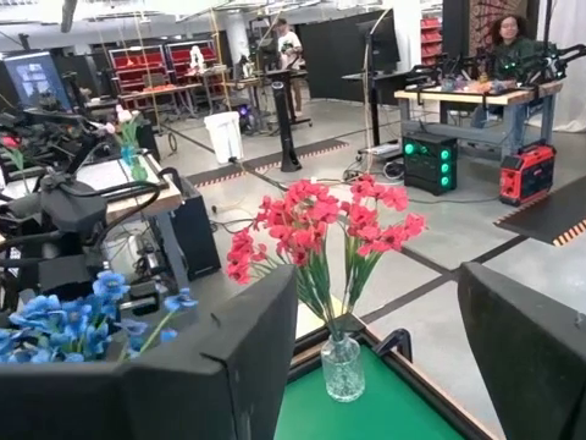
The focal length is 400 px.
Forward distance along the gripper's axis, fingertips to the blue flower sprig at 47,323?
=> Around 23.1 centimetres.
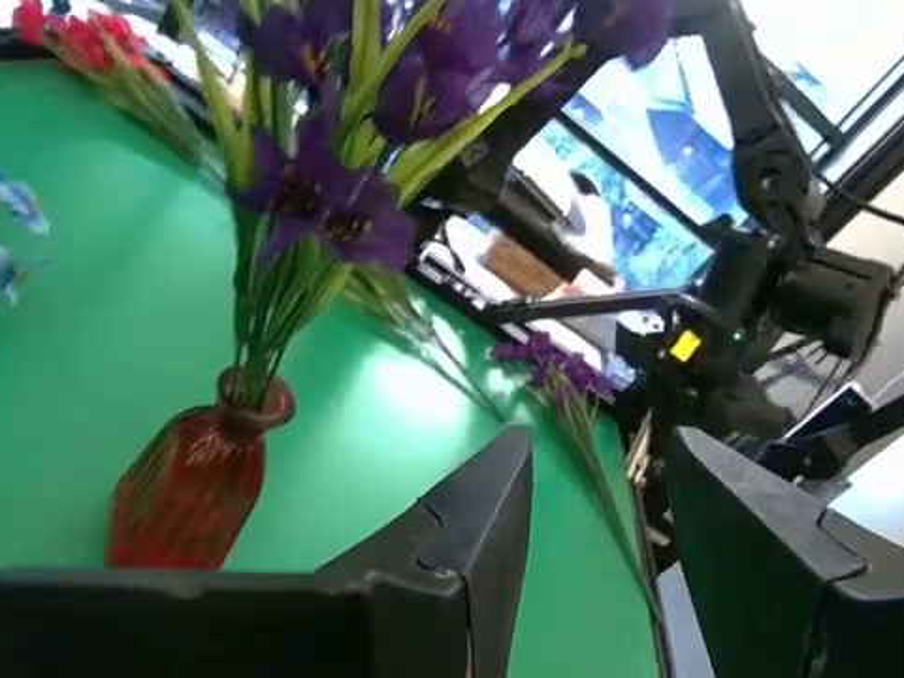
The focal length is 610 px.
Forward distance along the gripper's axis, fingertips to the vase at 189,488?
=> Around 14.3 centimetres.
